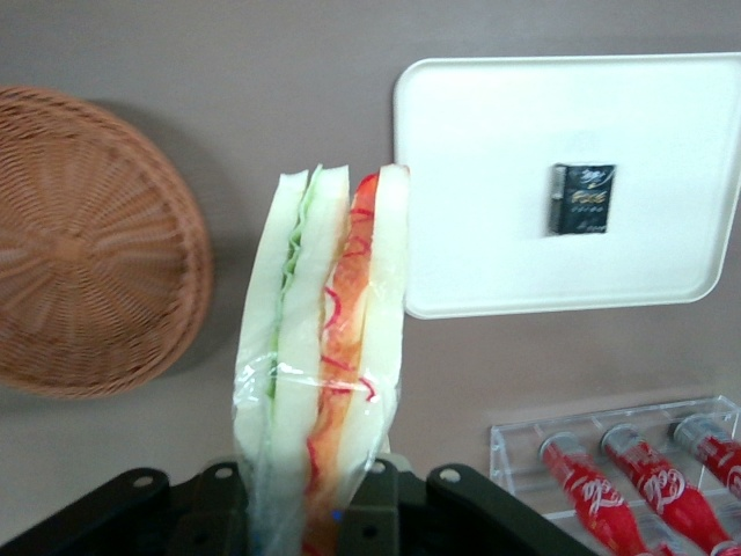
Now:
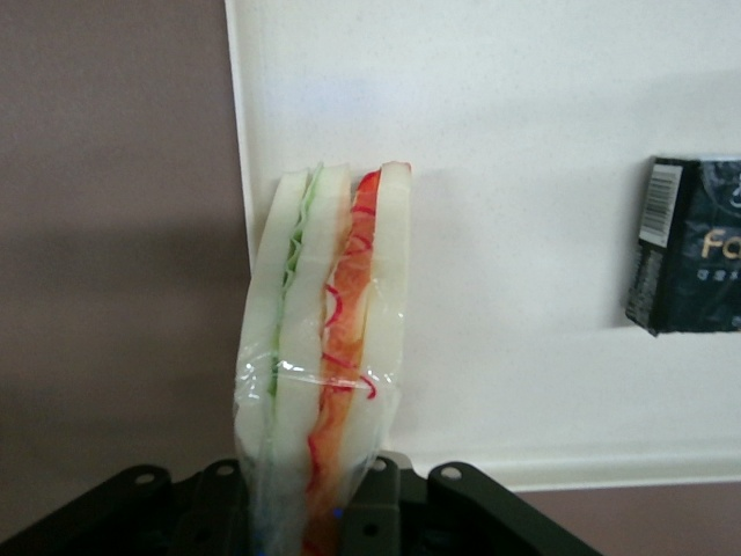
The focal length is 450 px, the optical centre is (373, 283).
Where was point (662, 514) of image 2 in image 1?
[573, 330]
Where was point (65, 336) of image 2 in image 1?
hidden
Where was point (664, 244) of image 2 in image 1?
[561, 198]
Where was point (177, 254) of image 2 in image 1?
hidden
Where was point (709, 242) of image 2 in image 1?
[574, 196]
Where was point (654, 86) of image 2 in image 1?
[554, 135]
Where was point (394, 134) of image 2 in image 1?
[452, 156]
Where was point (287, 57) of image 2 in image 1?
[412, 128]
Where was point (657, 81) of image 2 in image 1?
[555, 133]
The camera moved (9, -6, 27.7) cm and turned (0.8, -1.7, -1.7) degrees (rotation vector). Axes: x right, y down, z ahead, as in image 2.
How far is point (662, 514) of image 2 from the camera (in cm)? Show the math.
Match in image 1: (573, 330)
Lens distortion: small
With the camera's turn undone = (573, 330) rotated by (-0.8, 1.7, 1.7) degrees = (588, 343)
Parallax in y = 343 - 514 = -171 px
Pixels from centre = 343 - 283 = 60 px
Depth = (focal length * move down - pixels from centre * move ahead) / parallax = (450 * (-6) - 60 * 27.7) / (-171) = (-2700 - 1662) / (-171) = -4362 / (-171) = 25.5 cm
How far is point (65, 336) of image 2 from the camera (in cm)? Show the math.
Match in image 1: hidden, so can't triangulate
Depth ≈ 20.7 cm
